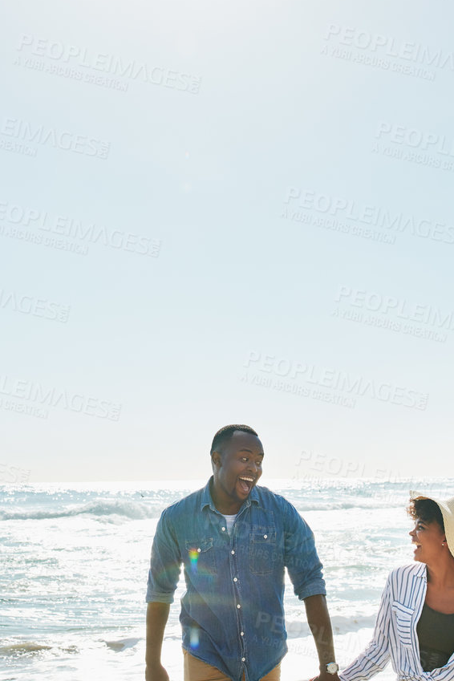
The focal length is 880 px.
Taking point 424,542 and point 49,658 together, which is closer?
point 424,542

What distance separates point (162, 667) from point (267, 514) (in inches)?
30.4

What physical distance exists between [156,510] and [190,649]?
49126 millimetres

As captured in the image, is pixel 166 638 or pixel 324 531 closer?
pixel 166 638

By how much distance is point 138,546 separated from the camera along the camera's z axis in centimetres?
2812

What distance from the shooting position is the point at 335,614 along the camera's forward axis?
12.6 metres

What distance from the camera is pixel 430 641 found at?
3.51 metres

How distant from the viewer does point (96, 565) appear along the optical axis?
2116cm

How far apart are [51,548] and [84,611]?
1379 cm

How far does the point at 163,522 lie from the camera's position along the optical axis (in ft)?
13.0

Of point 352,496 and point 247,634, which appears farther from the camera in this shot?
point 352,496

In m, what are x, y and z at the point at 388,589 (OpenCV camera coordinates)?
(0.66, 1.02, 3.71)

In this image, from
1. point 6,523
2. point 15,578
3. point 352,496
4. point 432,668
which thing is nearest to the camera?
point 432,668

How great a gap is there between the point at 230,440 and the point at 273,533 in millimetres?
458

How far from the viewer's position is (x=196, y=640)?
3.75 metres

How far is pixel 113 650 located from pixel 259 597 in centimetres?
736

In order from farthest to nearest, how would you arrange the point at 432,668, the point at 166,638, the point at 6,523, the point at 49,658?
1. the point at 6,523
2. the point at 166,638
3. the point at 49,658
4. the point at 432,668

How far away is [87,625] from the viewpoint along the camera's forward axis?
12.3 meters

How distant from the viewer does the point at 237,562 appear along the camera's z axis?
378cm

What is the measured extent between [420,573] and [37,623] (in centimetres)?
994

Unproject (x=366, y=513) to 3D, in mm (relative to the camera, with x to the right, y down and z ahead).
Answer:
(7239, 9070, 46885)

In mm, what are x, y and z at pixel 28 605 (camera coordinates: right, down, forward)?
(-3203, 4262, 14220)

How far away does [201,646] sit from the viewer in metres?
3.73
